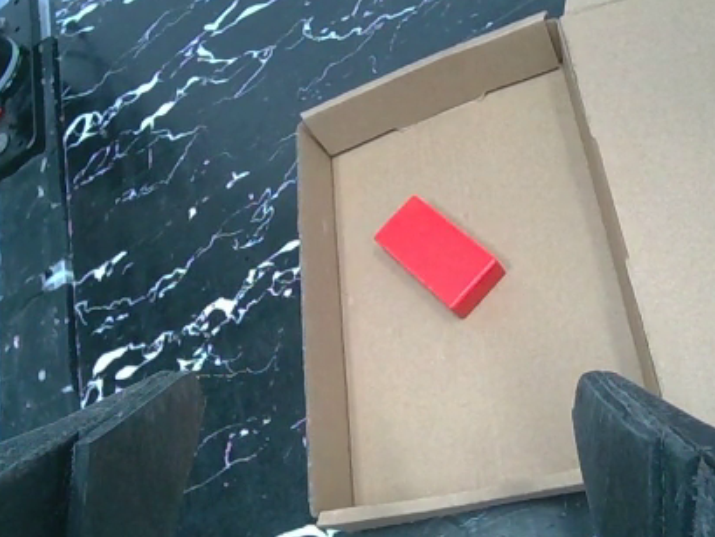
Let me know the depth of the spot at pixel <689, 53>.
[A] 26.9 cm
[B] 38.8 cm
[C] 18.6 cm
A
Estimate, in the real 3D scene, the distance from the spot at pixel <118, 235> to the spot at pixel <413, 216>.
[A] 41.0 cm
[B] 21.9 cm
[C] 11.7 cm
B
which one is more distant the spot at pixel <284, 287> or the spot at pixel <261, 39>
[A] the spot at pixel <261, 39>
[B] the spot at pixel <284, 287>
A
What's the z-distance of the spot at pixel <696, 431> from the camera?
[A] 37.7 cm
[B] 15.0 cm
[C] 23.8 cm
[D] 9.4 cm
D
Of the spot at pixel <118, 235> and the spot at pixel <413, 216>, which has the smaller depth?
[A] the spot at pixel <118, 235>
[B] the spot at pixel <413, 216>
B
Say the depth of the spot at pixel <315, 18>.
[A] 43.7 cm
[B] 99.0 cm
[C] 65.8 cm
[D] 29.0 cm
A
